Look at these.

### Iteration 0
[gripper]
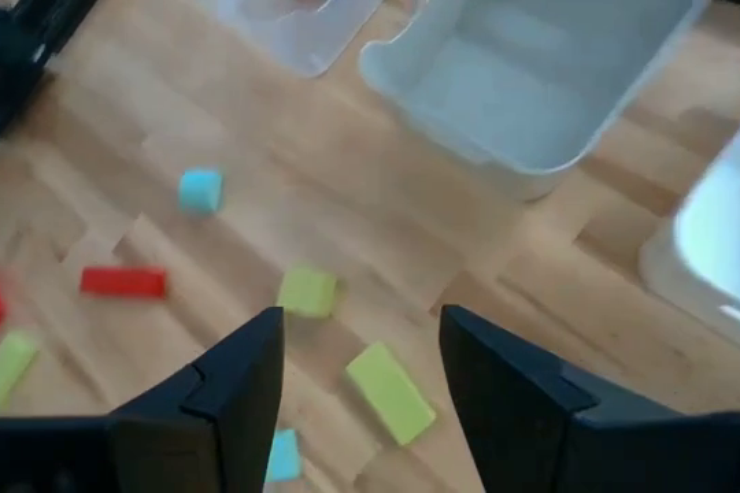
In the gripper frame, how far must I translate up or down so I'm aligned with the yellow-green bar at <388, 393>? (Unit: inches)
Just 5.3 in down.
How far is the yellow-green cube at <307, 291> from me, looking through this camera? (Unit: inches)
Roughly 12.0 in.
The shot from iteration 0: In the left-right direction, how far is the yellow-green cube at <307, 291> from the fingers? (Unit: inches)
Maybe 0.9 in to the left.

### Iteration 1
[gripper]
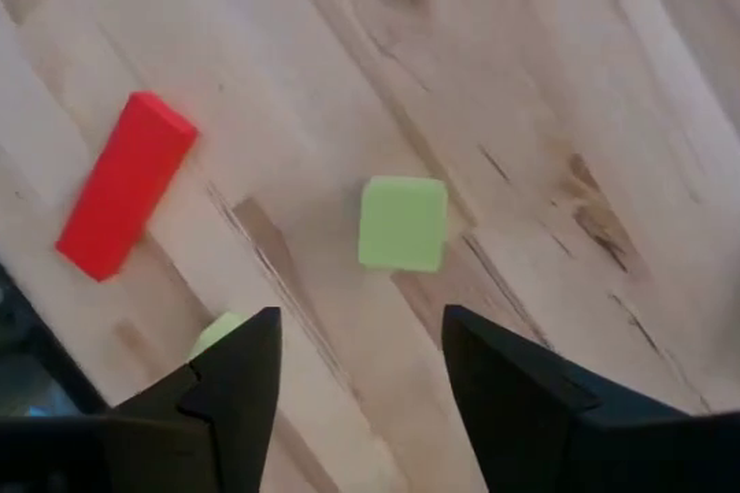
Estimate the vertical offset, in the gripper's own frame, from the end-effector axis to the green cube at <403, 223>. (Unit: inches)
Approximately 0.3 in up.

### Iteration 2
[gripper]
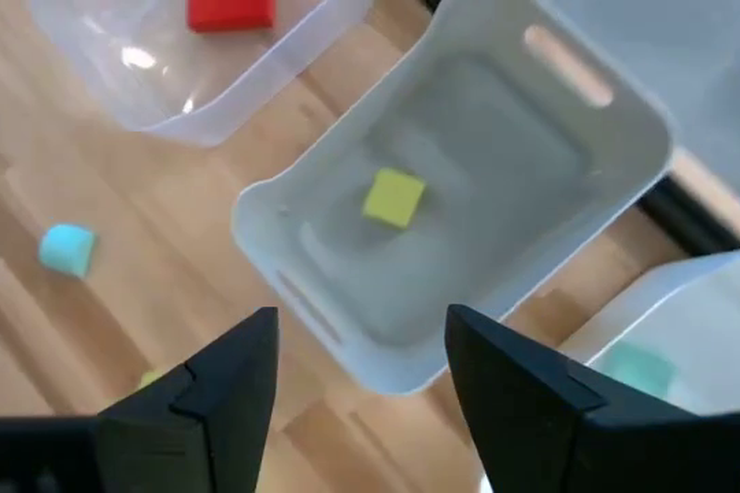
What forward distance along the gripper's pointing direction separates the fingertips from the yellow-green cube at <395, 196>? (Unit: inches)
Something like 6.9 in.

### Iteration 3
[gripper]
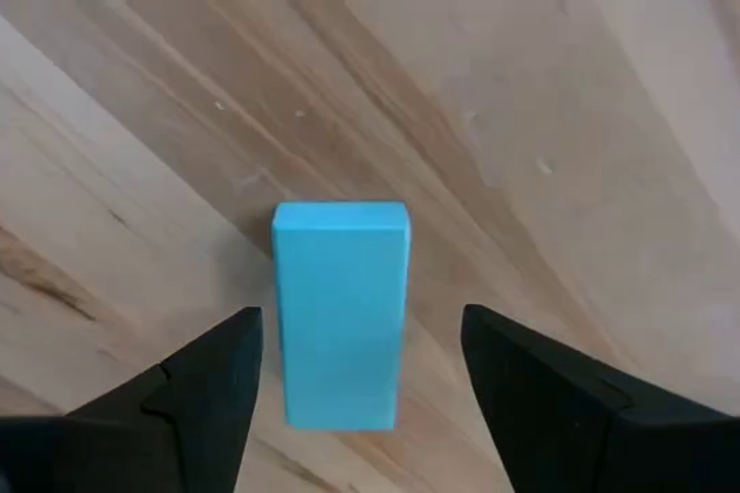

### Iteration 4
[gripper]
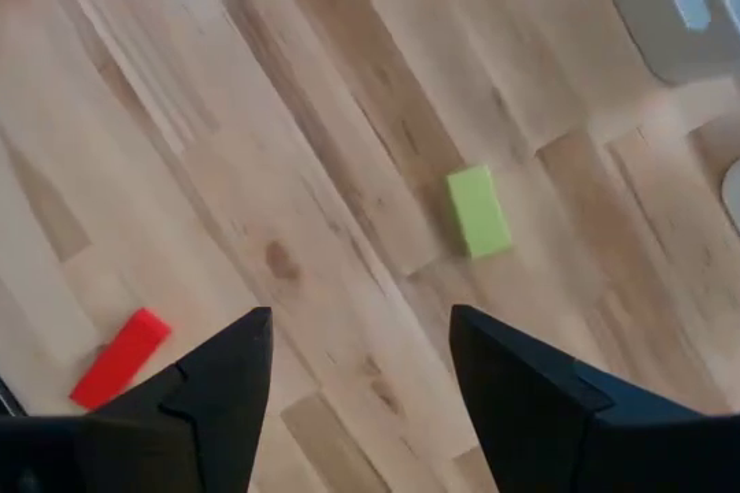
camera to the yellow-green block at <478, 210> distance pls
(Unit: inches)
12.1 in from the camera.

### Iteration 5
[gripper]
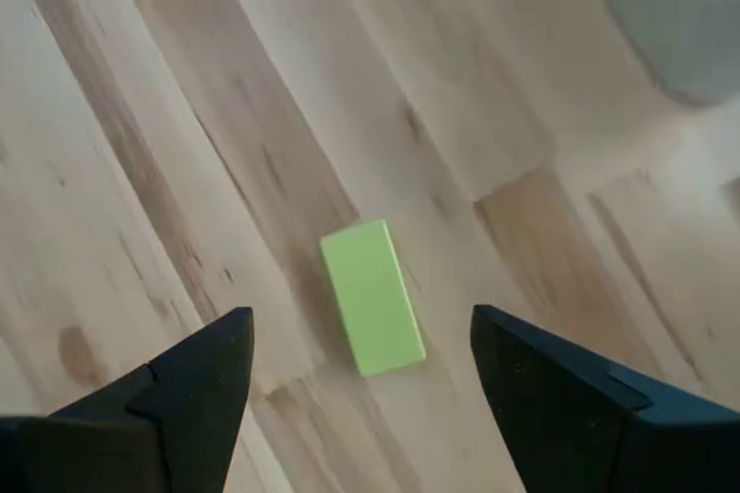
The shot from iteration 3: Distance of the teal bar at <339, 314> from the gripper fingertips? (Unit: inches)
Roughly 0.4 in.
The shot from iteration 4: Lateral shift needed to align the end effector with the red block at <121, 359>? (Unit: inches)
6.5 in to the left to line up with the red block at <121, 359>.
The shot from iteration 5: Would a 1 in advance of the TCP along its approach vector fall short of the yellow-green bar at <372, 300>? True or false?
true
